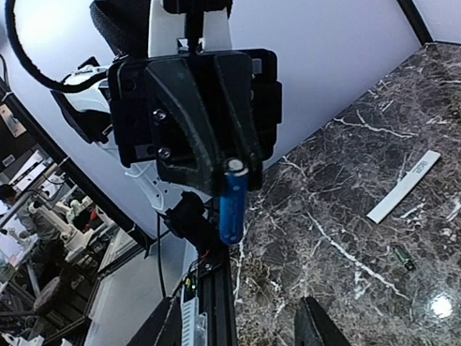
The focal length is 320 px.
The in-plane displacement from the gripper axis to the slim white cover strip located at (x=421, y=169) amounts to 28.1 centimeters right and 13.1 centimeters down.
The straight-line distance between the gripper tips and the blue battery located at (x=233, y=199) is 4.3 centimeters.
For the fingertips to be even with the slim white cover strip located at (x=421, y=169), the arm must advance 32.5 centimeters.
